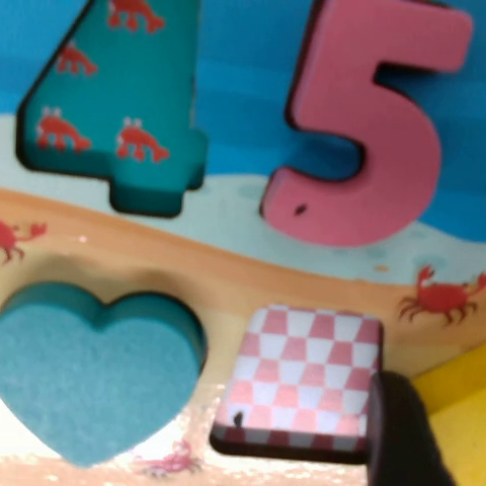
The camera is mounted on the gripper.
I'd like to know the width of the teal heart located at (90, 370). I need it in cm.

3.5

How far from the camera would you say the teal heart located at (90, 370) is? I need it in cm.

10.8

